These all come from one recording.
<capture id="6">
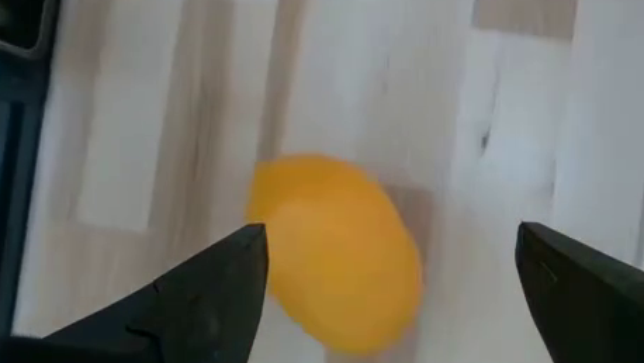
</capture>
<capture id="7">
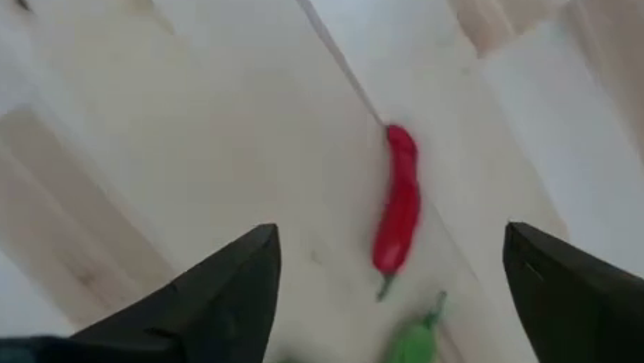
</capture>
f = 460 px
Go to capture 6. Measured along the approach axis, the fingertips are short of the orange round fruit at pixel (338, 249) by 41 millimeters.
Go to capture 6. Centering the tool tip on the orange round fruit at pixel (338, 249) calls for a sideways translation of 15 millimeters left.
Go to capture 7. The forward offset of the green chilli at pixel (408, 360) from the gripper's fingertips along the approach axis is 49 millimeters.
